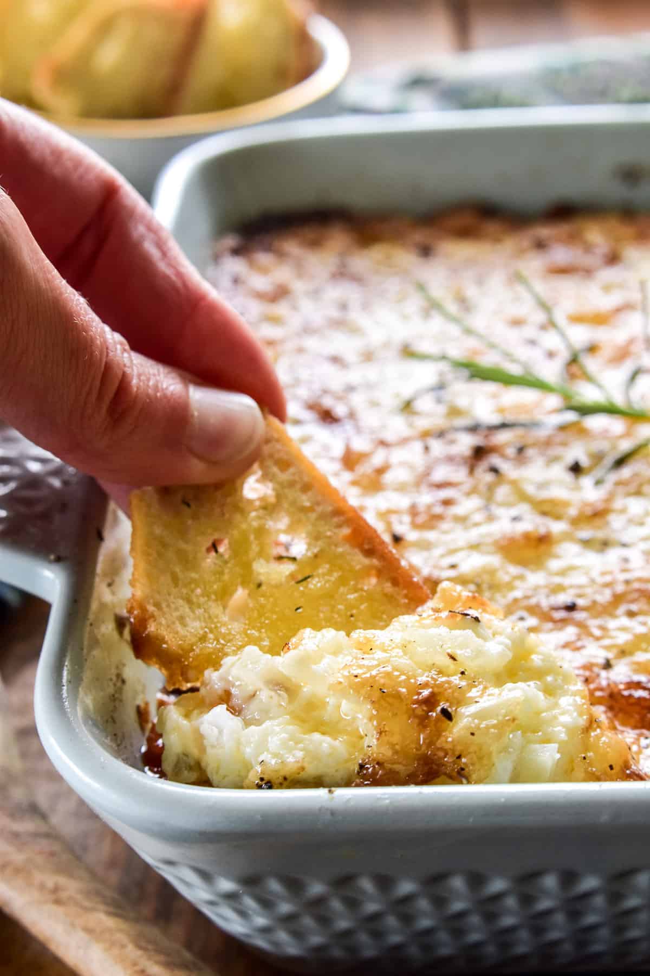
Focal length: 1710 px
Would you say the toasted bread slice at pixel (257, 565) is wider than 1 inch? Yes.
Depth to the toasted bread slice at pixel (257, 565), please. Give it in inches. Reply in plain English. The z-distance from the camera to the toasted bread slice at pixel (257, 565) is 11.8 inches.
